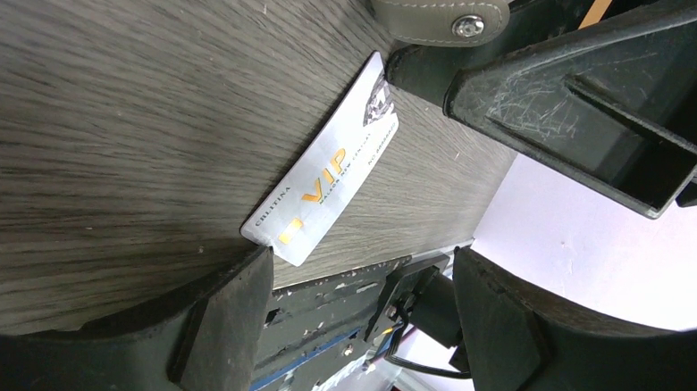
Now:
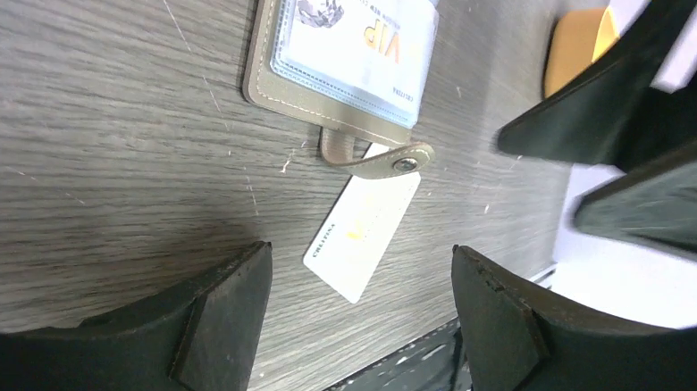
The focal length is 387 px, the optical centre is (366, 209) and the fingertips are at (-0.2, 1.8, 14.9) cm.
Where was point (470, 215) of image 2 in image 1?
[433, 167]
